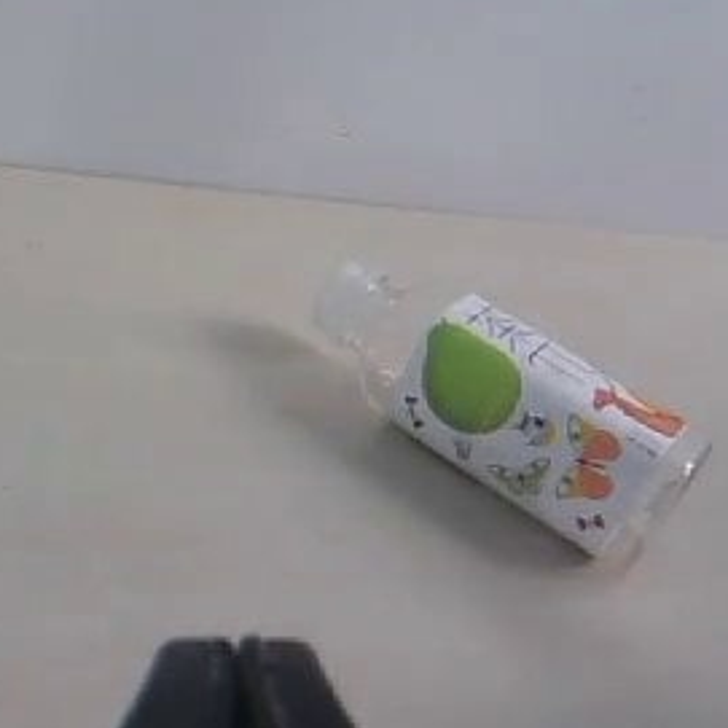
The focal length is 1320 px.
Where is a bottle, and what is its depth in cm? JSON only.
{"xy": [468, 377], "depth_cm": 56.5}
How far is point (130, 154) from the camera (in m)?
0.708
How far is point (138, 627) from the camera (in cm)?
44.7
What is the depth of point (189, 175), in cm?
73.2
